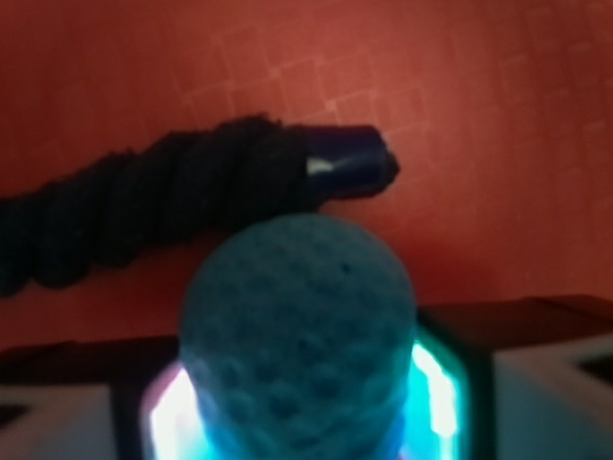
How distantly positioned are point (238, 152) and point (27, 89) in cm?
4.5

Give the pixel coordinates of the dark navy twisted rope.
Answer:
(158, 203)

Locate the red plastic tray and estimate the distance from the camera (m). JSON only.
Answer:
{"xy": [489, 70], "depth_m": 0.067}

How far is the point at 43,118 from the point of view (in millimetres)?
65

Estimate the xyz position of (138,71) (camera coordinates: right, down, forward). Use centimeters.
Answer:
(-3.2, -3.0, 6.4)

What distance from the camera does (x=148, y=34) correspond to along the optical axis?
2.47 inches

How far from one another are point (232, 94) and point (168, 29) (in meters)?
0.017

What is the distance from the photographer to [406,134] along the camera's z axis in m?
0.069

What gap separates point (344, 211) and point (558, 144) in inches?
1.85

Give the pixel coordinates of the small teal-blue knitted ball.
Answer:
[297,358]

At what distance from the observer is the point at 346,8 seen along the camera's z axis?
64 mm

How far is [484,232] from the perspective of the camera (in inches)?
2.91

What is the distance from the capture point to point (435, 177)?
0.071 meters

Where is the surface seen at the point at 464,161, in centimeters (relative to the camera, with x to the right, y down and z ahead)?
(3.2, -1.4, 7.1)

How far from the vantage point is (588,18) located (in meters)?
0.066

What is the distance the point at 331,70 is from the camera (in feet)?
0.217

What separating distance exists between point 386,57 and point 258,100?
25mm
